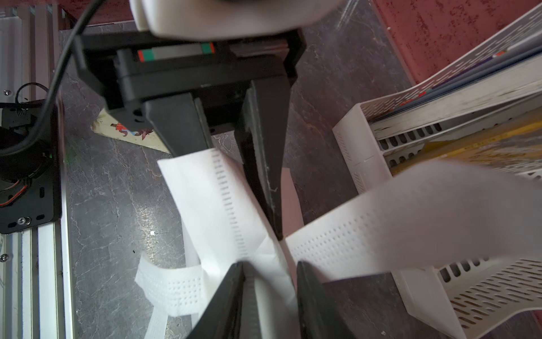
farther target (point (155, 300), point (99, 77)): Point (155, 300).
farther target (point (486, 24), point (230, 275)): Point (486, 24).
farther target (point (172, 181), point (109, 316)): Point (109, 316).
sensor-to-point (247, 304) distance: 87 millimeters.
